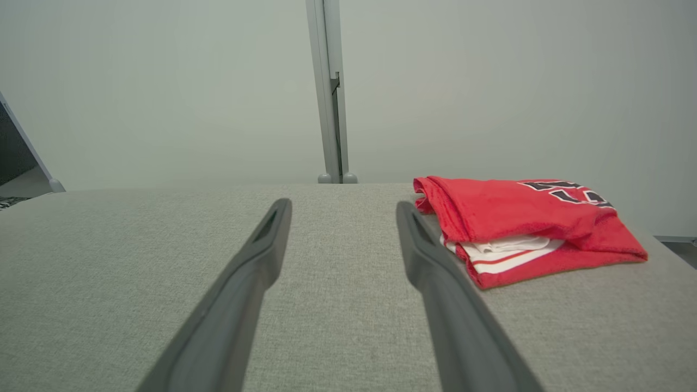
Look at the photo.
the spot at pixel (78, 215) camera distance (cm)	40.1
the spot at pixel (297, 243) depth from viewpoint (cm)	29.7
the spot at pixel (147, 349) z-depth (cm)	20.1
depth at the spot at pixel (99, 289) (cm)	25.5
